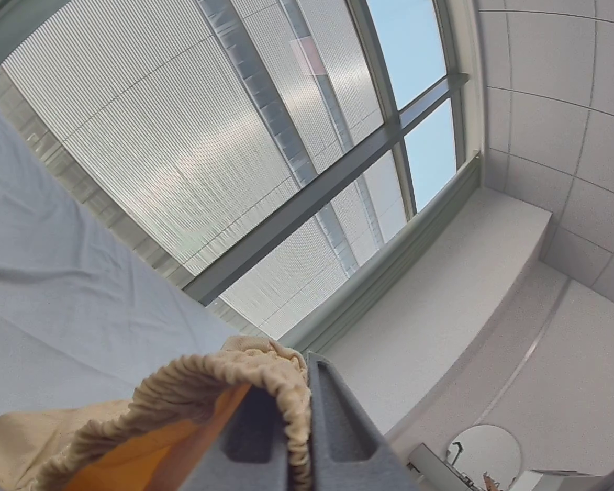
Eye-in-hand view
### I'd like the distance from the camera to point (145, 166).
38.6 in

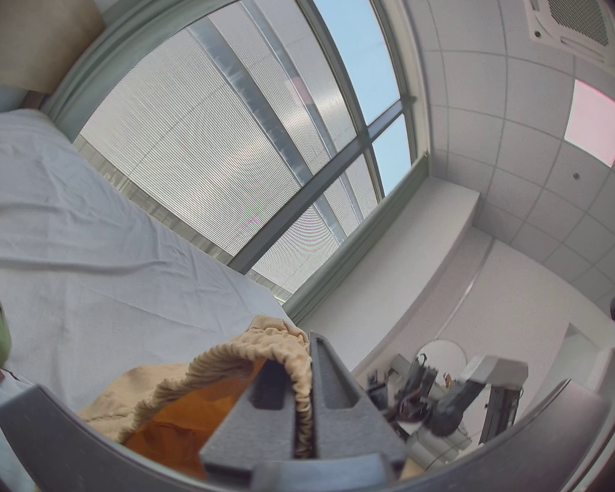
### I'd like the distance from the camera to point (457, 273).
90.2 in

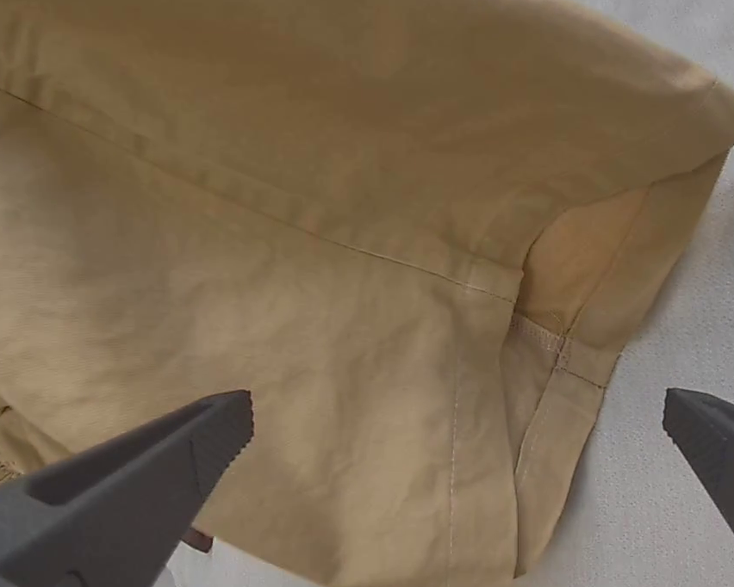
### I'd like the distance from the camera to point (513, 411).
6.9 in

